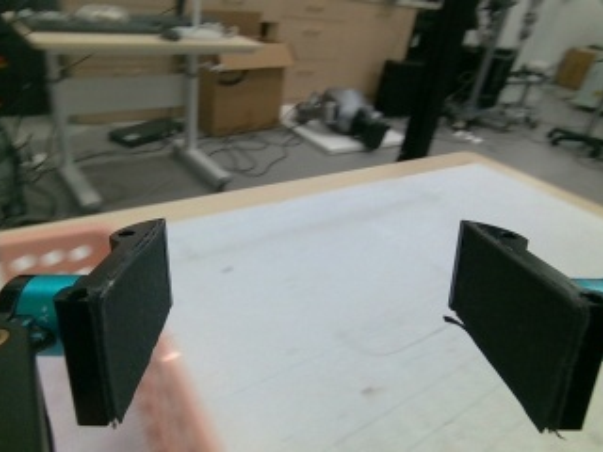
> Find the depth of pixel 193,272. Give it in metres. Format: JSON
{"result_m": 0.349}
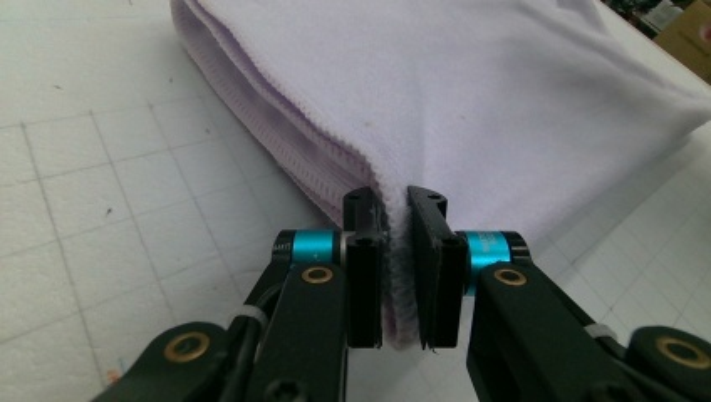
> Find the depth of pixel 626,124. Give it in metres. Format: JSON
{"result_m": 0.244}
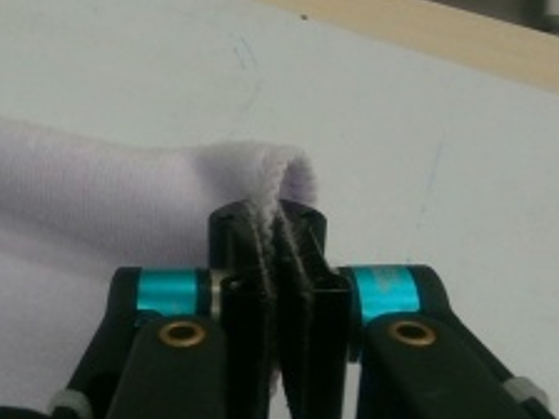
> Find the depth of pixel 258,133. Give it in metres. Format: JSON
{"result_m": 0.199}
